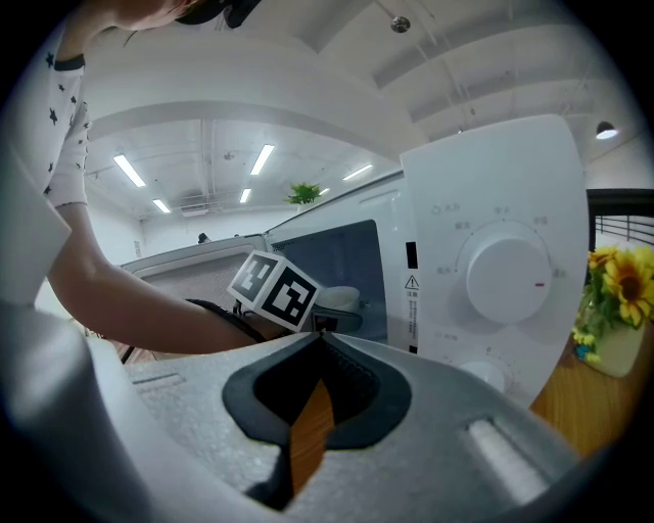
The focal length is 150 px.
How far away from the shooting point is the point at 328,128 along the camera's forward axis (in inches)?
53.87

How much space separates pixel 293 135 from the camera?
2795mm

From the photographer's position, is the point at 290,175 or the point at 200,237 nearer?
the point at 200,237

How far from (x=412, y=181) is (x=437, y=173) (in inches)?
0.61

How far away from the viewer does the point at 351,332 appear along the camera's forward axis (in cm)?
24.1

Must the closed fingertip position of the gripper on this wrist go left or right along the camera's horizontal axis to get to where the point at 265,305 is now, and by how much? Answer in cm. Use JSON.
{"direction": "left", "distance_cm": 5.2}

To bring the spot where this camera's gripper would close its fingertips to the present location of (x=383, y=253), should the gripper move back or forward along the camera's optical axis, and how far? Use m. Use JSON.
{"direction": "forward", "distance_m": 0.031}

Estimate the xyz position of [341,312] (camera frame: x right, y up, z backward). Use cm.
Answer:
(2.4, -7.8, -22.2)

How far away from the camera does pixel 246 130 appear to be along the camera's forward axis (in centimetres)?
230.3

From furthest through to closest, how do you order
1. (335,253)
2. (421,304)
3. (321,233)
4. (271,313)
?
(335,253)
(321,233)
(271,313)
(421,304)

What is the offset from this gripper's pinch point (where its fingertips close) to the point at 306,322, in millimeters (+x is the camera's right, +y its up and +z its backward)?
(-17, -25, -76)

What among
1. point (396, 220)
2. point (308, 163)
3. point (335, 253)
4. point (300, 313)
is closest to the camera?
point (396, 220)

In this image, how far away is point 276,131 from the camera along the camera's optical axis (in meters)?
2.58

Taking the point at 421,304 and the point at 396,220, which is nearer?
the point at 421,304

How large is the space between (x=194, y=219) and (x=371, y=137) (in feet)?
19.19

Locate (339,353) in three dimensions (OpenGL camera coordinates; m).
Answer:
(0.008, -0.055, -0.082)

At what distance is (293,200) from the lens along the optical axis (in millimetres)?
379

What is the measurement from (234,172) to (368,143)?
3.69 m

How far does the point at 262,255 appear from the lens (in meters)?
0.17

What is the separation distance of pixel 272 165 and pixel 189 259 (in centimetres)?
453.3

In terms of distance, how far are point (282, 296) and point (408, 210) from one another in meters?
0.14

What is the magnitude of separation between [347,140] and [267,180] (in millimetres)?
3625

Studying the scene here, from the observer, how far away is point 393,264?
0.13 meters

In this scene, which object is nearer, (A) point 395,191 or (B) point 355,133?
(A) point 395,191

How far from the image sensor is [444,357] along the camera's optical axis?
0.08m

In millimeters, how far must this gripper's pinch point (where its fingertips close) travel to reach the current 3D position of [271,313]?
61

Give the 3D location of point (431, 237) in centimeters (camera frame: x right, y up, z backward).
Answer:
(6.0, 1.3, -7.7)
